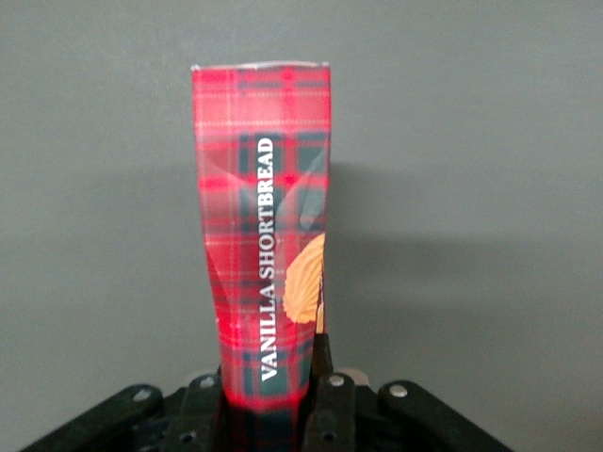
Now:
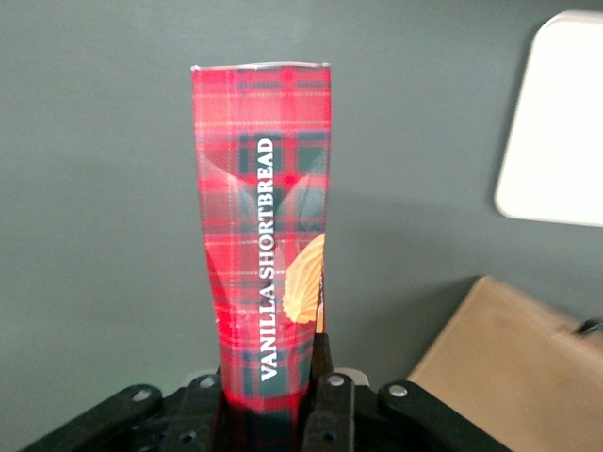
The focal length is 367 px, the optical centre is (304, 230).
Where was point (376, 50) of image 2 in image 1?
out of view
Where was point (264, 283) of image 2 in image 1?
moved
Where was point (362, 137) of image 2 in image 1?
[588, 121]
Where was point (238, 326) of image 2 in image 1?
moved
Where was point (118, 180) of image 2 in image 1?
[150, 251]
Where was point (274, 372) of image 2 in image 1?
moved
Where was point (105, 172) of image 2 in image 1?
[126, 241]
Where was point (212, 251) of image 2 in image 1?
moved
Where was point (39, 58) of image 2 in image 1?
out of view
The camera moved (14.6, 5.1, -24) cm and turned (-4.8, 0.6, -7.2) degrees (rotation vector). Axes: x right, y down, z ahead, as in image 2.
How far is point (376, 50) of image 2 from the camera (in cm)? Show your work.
Same point in image 1: out of view, so can't triangulate
Estimated depth: about 48.4 cm
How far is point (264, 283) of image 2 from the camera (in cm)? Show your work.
Same point in image 1: it moved, so can't triangulate
Estimated depth: about 9.8 cm
